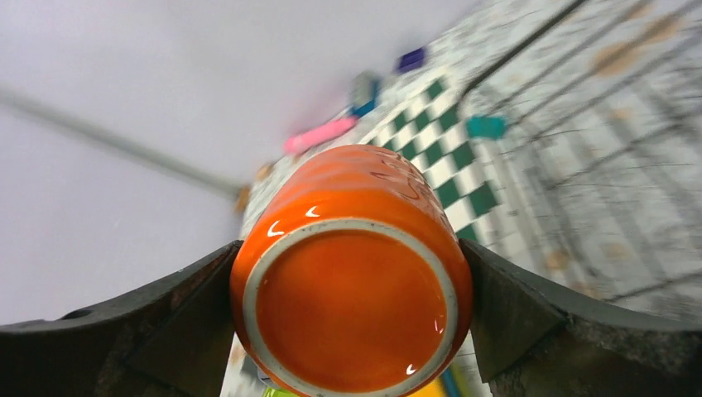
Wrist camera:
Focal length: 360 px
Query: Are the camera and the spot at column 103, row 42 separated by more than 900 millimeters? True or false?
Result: False.
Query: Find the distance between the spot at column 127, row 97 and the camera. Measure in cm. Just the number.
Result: 76.8
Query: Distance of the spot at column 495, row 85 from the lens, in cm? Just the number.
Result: 46.0
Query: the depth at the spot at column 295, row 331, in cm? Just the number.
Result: 11.9
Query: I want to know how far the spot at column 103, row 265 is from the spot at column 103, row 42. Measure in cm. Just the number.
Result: 47.9
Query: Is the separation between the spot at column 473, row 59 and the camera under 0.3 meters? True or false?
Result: False.
